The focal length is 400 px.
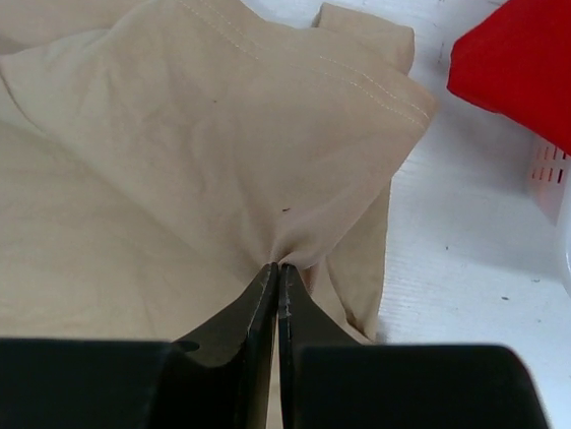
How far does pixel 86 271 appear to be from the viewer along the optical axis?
0.26 m

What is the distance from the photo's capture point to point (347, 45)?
216mm

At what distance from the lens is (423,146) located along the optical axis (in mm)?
234

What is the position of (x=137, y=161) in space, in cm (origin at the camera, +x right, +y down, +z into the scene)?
(-8.4, -3.0, 23.0)

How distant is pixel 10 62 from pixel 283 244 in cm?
18.9

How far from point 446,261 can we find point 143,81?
20.8 centimetres

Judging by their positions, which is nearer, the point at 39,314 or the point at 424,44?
the point at 424,44

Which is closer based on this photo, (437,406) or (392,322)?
(437,406)

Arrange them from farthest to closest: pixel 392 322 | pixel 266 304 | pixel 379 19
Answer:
pixel 392 322
pixel 379 19
pixel 266 304

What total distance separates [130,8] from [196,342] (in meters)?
0.22

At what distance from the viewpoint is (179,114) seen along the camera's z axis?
0.23 m

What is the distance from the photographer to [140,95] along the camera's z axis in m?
0.23

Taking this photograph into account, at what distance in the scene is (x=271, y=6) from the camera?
22.7 centimetres

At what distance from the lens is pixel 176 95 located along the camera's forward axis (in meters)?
0.23

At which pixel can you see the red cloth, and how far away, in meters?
[549, 73], 0.134 meters

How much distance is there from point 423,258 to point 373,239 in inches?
1.44

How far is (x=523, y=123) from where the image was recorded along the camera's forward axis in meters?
0.14

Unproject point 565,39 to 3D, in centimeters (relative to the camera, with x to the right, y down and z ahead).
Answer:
(9.3, -5.8, 13.1)
